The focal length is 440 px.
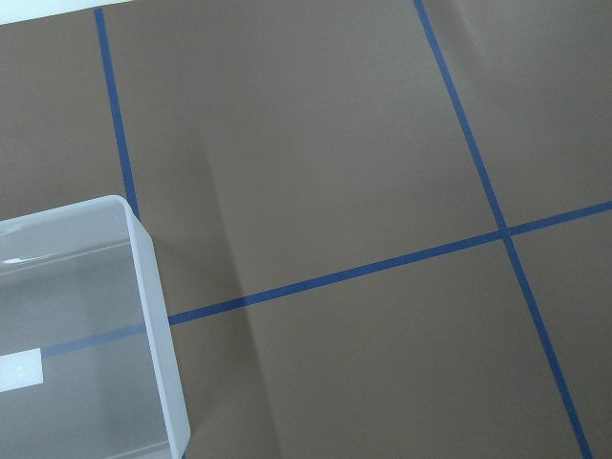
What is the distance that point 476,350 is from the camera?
1.572 feet

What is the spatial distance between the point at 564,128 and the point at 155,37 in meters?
0.519

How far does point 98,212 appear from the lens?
40.8 cm

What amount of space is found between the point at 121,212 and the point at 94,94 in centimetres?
19.6

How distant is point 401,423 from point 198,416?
206 mm

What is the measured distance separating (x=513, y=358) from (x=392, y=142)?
0.278 m

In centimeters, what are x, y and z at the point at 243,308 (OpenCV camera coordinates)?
(-6.7, 8.1, 47.5)

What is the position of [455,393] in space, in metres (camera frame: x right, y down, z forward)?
(0.157, 0.170, 0.467)

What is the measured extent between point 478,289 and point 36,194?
19.75 inches

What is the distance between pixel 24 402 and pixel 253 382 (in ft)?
0.748

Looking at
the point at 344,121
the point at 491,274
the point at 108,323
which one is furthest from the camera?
the point at 344,121

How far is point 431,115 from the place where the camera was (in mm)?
545

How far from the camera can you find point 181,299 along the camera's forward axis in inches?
18.66

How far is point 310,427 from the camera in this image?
1.478 feet

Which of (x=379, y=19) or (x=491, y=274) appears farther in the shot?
(x=379, y=19)

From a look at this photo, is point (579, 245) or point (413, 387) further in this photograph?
point (579, 245)

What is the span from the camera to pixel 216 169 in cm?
51.1

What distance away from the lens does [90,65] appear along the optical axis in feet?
1.752

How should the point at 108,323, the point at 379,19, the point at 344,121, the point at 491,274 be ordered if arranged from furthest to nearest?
1. the point at 379,19
2. the point at 344,121
3. the point at 491,274
4. the point at 108,323

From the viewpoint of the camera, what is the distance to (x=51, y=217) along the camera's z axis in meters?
0.390

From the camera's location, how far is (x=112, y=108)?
522 mm

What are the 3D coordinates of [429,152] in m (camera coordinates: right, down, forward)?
(0.148, -0.095, 0.533)

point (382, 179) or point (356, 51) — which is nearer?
point (382, 179)
